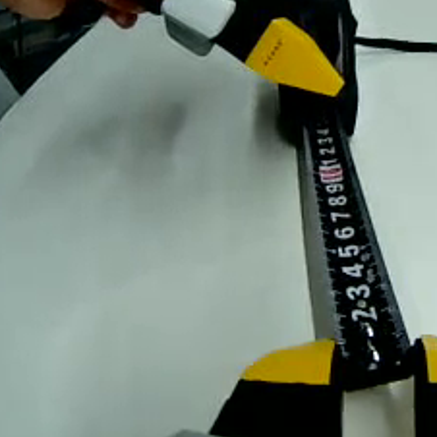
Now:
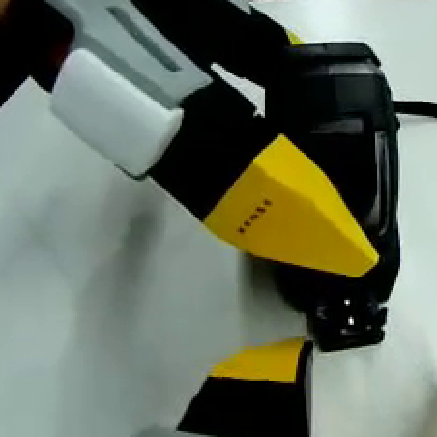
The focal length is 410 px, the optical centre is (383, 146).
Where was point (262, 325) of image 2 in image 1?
[264, 160]
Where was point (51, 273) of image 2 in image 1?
[108, 151]
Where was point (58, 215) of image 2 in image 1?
[113, 120]
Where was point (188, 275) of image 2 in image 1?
[214, 139]
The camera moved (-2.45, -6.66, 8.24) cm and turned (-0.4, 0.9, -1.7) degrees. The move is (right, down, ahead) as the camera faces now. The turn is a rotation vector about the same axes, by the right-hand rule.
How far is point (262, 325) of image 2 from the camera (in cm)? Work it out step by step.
In image 1: (264, 160)
Lens distortion: too large to triangulate
Depth by eye ≈ 14.6 cm
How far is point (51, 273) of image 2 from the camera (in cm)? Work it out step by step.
In image 1: (108, 151)
Lens distortion: too large to triangulate
Depth by eye ≈ 14.5 cm
